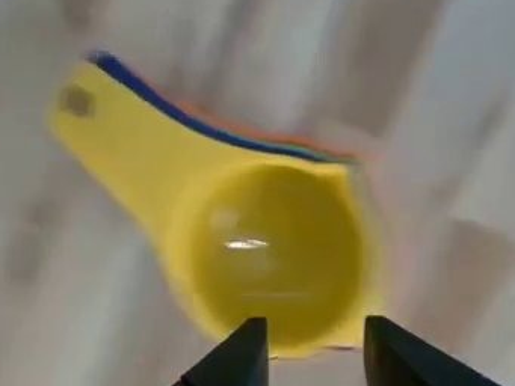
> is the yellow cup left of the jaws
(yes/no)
yes
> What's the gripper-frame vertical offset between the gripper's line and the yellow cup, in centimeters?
up: 0.8
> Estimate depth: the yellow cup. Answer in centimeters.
19.0
